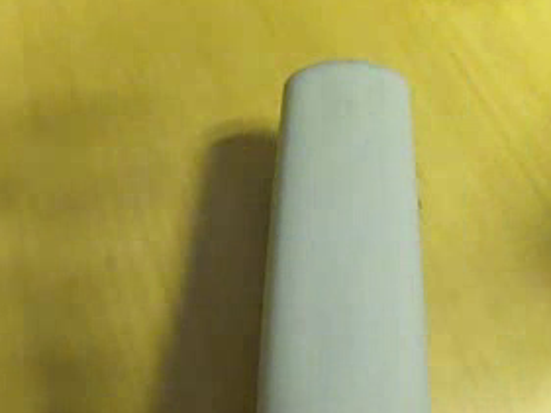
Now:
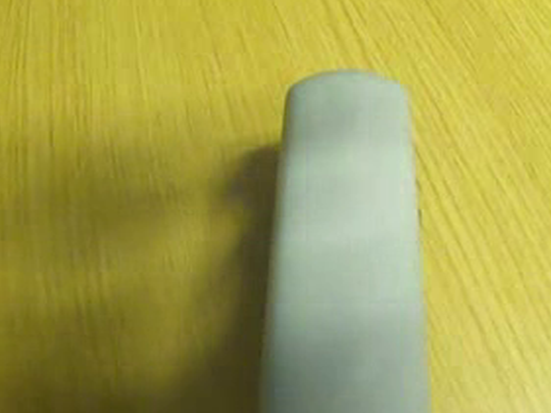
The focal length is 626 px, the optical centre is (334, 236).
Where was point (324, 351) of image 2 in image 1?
moved
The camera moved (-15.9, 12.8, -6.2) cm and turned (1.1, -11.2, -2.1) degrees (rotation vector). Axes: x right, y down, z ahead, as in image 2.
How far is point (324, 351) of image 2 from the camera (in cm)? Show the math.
Same point in image 1: it moved, so can't triangulate
Depth by eye ≈ 12.1 cm
